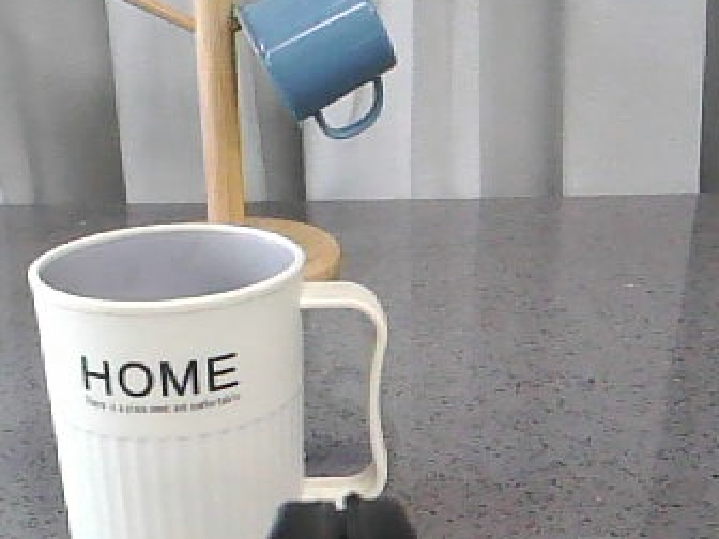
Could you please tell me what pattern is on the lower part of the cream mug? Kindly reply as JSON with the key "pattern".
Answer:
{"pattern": "vertical ribs"}
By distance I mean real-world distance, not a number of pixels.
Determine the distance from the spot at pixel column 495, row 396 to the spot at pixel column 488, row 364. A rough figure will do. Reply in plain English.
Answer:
Approximately 3 cm.
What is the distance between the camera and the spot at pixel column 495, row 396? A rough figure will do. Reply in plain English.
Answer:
The depth is 45 cm.
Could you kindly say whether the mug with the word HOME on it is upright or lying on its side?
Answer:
Upright
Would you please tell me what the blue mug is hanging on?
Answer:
A wooden mug stand
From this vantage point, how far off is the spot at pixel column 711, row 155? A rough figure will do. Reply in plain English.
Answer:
The camera is 75 cm from the spot at pixel column 711, row 155.
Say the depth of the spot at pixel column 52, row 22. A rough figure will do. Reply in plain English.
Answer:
That's 76 cm.
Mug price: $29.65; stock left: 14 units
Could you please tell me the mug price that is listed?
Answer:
$29.65
